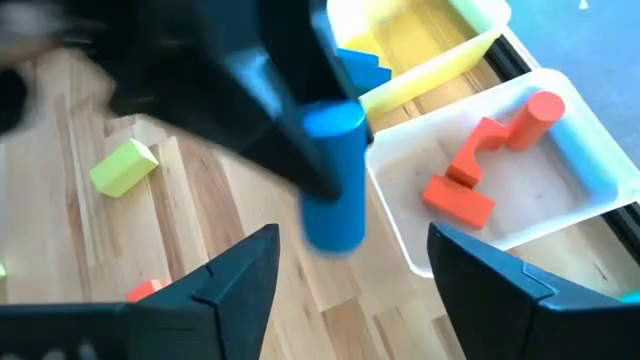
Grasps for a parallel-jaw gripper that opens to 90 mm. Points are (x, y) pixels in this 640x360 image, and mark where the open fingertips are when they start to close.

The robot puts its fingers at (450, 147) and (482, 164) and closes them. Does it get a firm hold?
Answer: Yes

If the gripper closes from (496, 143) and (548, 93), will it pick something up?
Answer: No

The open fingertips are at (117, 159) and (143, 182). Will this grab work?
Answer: Yes

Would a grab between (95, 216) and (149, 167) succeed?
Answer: No

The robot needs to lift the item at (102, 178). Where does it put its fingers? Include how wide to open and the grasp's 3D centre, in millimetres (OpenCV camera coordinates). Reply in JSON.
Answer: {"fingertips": [[104, 198], [159, 152]], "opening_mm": 79, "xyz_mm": [-222, -7, 368]}

